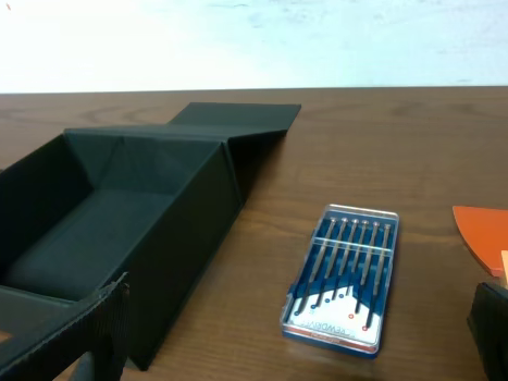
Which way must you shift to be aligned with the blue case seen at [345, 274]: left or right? right
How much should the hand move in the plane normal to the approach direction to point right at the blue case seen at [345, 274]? right: 3.6 cm / down: 11.7 cm
